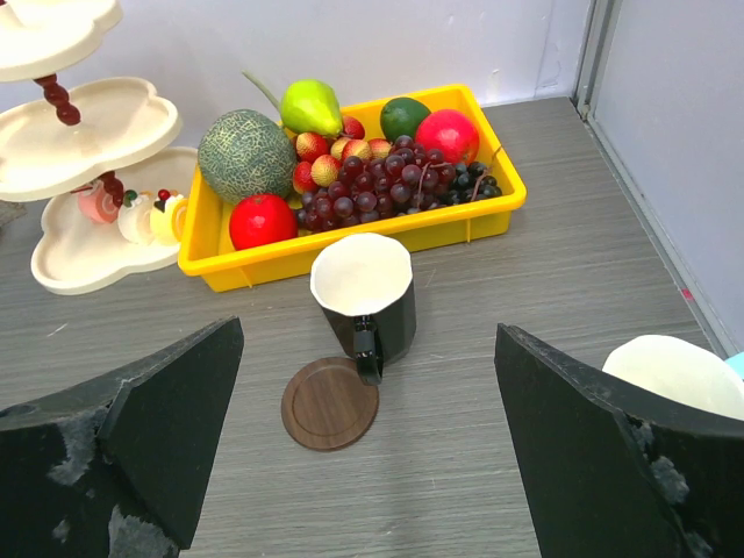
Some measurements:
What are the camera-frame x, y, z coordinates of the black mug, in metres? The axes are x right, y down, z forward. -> (-0.009, -0.004, 0.382)
